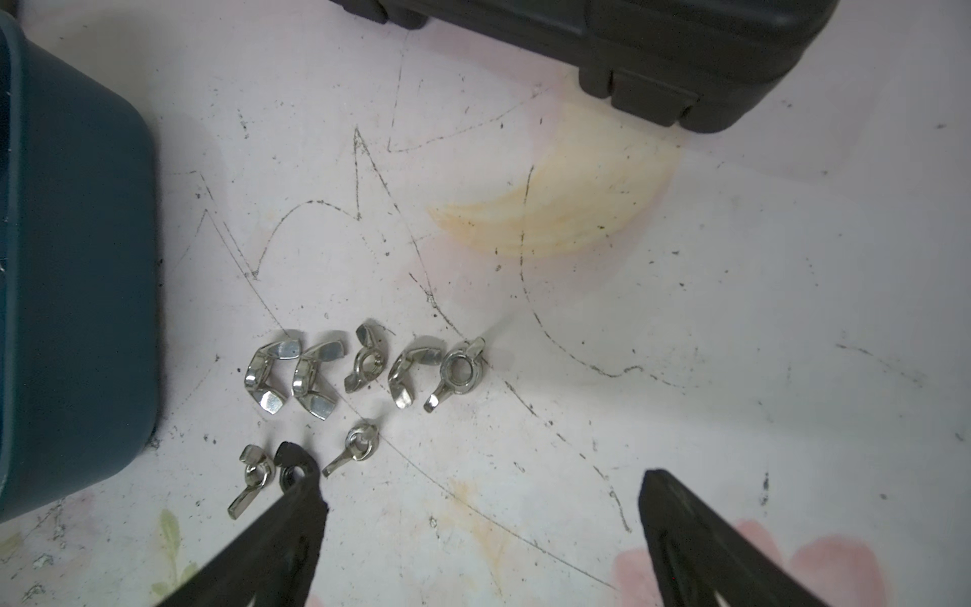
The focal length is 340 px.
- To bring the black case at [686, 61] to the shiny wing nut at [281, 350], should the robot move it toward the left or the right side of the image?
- Left
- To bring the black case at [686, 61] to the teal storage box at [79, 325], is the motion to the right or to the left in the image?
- Left
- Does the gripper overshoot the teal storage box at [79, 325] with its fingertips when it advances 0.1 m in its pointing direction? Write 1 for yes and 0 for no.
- 1
